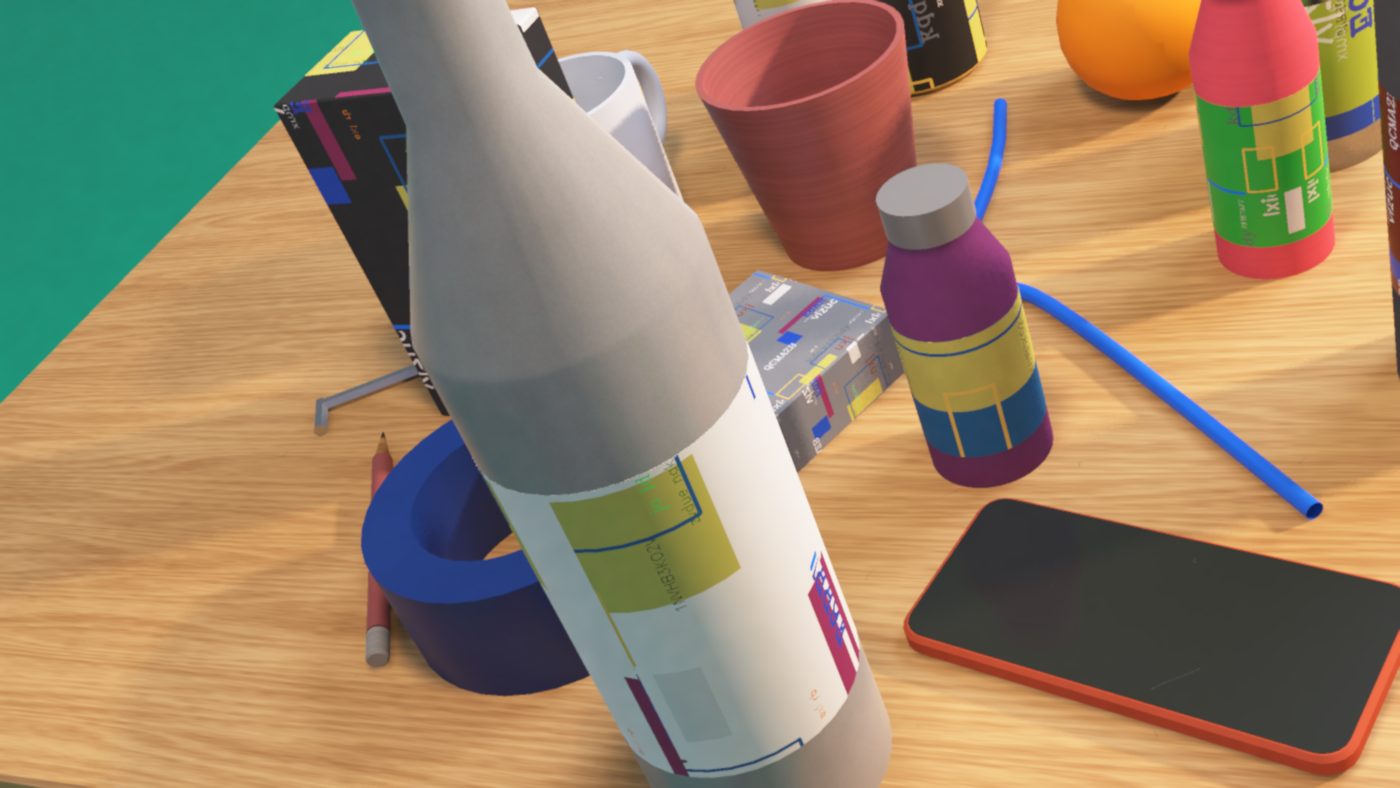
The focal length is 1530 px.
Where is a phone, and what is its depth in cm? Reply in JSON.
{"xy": [1168, 631], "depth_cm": 45.8}
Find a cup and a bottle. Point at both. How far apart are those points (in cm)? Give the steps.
Cup: pixel (820, 136), depth: about 62.5 cm
Bottle: pixel (961, 331), depth: about 50.1 cm
Offset across the image: about 9.2 cm
Depth offset = 62.5 - 50.1 = 12.4 cm
Total distance = sqrt(offset across the image^2 + depth offset^2) = sqrt(9.2^2 + 12.4^2) = 15.4 cm
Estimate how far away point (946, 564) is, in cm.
50.8
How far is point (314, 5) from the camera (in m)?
3.865
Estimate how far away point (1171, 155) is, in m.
0.666
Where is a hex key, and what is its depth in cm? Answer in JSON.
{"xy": [359, 395], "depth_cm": 72.1}
